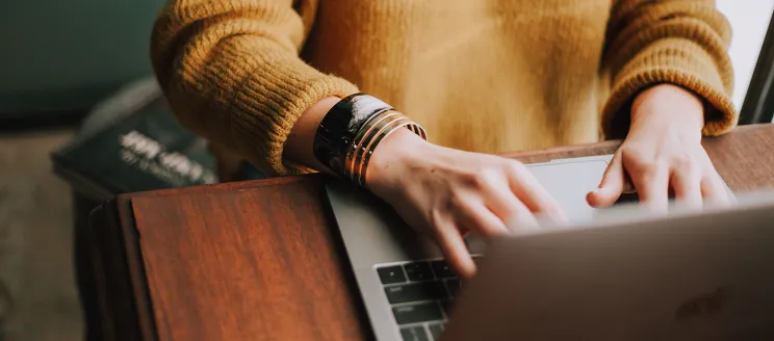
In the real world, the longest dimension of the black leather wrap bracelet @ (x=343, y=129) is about 5.9 cm.
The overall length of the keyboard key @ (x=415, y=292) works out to 3.8 cm.
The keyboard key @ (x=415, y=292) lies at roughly 72.6 cm from the camera.
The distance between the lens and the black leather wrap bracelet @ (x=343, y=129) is 81.5 cm.
